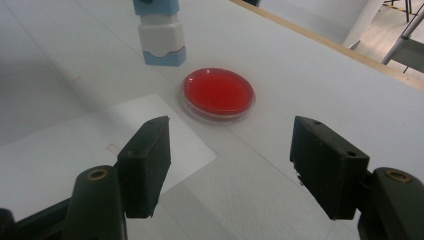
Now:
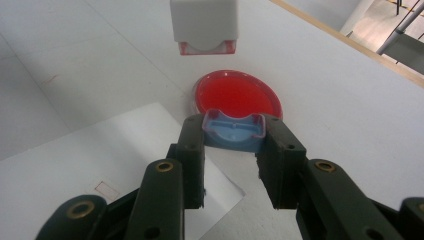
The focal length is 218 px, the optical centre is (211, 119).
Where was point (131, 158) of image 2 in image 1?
[133, 130]
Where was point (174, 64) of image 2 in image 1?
[170, 67]
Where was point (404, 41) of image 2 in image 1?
[411, 46]
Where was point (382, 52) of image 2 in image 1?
[389, 58]
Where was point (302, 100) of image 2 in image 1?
[277, 91]
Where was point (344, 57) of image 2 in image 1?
[323, 57]
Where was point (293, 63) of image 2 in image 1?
[273, 63]
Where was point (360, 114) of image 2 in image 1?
[330, 101]
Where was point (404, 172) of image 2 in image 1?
[364, 144]
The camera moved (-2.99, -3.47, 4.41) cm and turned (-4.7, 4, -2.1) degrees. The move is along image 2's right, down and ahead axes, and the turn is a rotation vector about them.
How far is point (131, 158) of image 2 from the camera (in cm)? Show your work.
Match in image 1: (133, 130)
Lens distortion: small
With the camera's turn undone = (133, 130) rotated by (4.7, -4, 2.1) degrees = (115, 109)
Parallax in y = 109 − 158 = -49 px
Pixels from centre = 109 − 119 = -10 px
Depth = (focal length × move down − pixels from centre × move ahead) / parallax = (218 × (-3.47) − (-10) × 4.41) / (-49) = (-756.46 − (-44.1)) / (-49) = -712.36 / (-49) = 14.5 cm
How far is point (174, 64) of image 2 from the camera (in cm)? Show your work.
Match in image 1: (170, 67)
Lens distortion: small
With the camera's turn undone = (170, 67) rotated by (4.7, -4, 2.1) degrees = (155, 45)
Parallax in x = 155 − 174 = -19 px
Pixels from centre = 155 − 211 = -56 px
Depth = (focal length × move right − pixels from centre × move ahead) / parallax = (218 × (-2.99) − (-56) × 4.41) / (-19) = (-651.82 − (-246.96)) / (-19) = -404.86 / (-19) = 21.3 cm
